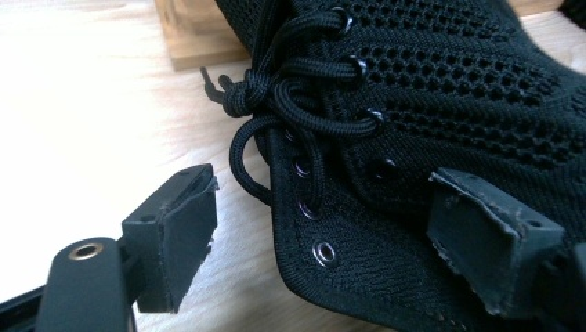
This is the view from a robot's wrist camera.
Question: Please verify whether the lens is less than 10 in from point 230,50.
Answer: Yes

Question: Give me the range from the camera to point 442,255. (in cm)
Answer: 8.6 cm

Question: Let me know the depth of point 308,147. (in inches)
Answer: 3.7 in

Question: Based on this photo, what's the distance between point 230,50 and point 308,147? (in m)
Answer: 0.138 m

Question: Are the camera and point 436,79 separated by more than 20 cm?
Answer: No

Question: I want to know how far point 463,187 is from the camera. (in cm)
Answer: 7.9 cm

